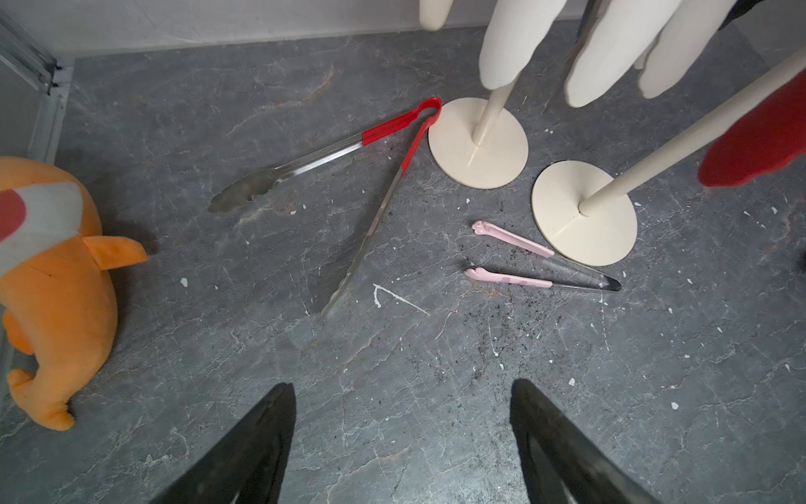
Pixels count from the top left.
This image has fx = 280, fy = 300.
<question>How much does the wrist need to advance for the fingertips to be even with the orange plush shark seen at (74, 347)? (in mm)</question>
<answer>Along the tool axis, the orange plush shark seen at (74, 347) sits beyond the tool tip by 119 millimetres.</answer>
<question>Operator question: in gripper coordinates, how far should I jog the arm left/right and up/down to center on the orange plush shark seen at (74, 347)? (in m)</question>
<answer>To center the orange plush shark seen at (74, 347) on the tool axis, the gripper moves 0.288 metres to the left and 0.102 metres down.</answer>
